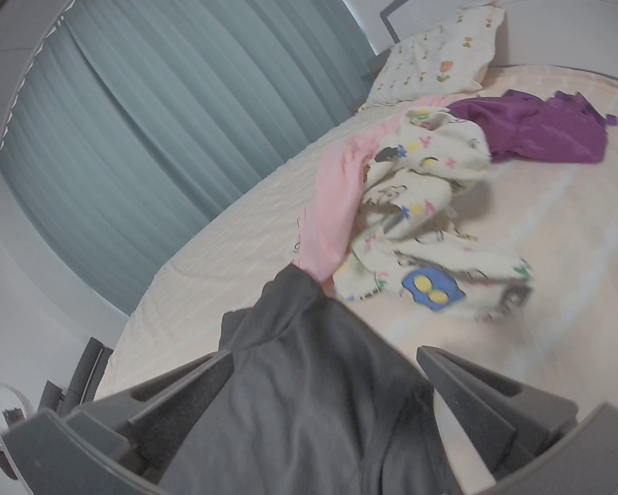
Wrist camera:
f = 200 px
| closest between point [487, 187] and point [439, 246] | point [439, 246] |
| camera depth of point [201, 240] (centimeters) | 87.3 |
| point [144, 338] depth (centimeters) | 49.3 |
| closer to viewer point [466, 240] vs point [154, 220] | point [466, 240] |
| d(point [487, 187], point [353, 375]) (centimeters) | 24.2 |
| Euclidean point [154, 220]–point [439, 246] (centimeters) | 181.0 |
